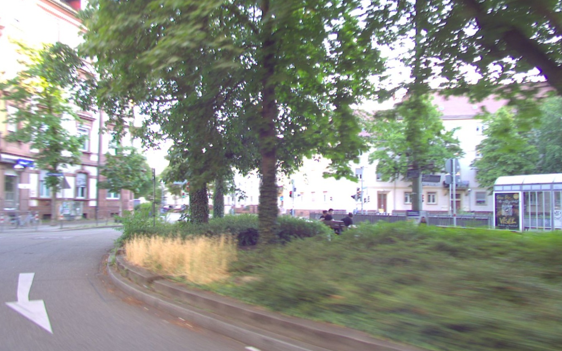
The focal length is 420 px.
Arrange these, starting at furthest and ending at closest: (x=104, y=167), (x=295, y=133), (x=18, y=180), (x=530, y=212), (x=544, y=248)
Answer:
1. (x=104, y=167)
2. (x=18, y=180)
3. (x=530, y=212)
4. (x=295, y=133)
5. (x=544, y=248)

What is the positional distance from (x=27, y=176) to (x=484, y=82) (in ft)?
96.8

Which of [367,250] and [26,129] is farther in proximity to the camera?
[26,129]

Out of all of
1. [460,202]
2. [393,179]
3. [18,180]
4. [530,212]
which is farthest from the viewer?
[460,202]

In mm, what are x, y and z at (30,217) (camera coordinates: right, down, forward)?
(-14411, 2361, 24144)

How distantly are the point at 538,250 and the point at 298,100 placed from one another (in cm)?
689

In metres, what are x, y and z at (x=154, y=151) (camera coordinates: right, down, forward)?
(-5.25, -0.97, 17.51)

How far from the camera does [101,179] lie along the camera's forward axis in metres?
35.5

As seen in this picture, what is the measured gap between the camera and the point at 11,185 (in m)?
29.2

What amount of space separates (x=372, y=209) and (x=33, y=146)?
4140cm

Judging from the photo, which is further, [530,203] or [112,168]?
[112,168]

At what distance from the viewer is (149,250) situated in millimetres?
9425

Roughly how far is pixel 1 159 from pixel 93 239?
12.2 meters

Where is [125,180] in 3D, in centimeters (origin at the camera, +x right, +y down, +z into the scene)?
(-1197, 40, 3256)

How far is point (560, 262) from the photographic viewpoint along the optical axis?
6.26 meters

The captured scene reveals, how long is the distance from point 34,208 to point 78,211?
3.55 meters

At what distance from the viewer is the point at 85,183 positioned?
34.4 metres

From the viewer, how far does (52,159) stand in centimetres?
2435

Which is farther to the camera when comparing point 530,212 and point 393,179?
point 393,179

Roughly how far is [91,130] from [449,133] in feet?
102

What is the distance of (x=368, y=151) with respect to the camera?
967 centimetres

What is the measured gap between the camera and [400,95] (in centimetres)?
986

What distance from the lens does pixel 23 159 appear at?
92.6 ft
